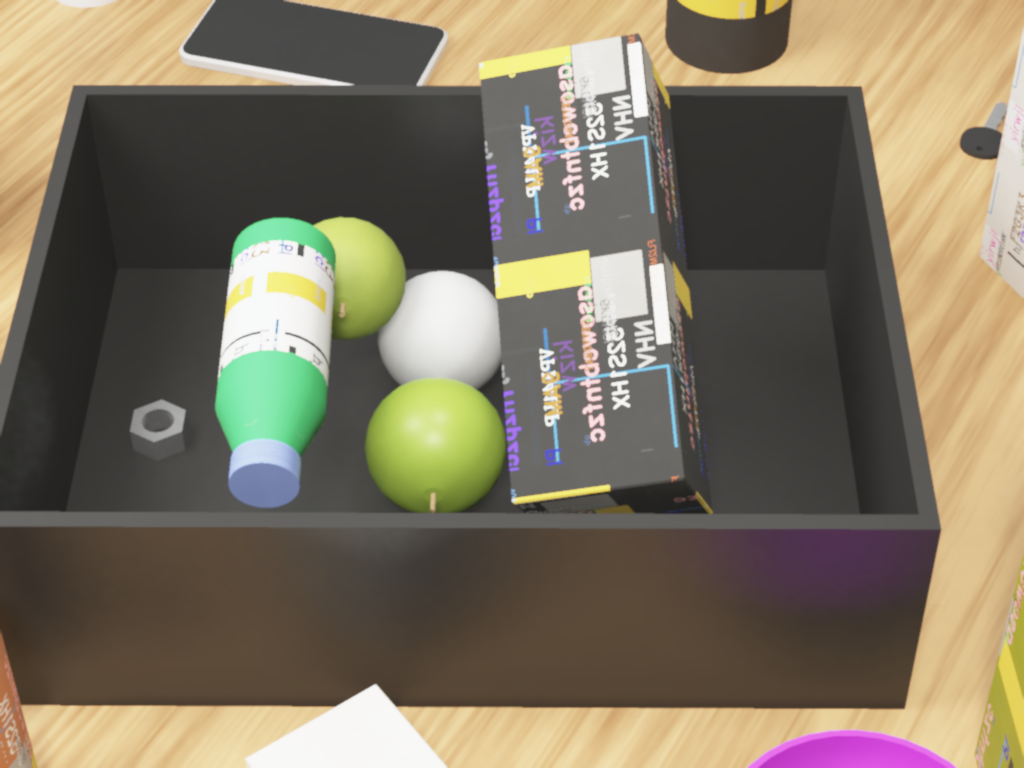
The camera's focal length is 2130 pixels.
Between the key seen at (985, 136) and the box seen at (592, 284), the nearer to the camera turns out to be the box.
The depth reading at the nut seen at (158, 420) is one hundred seven centimetres.
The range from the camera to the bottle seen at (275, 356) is ninety-two centimetres.
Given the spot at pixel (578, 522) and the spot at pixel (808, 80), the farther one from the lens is the spot at pixel (808, 80).
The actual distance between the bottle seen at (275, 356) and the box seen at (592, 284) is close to fourteen centimetres.
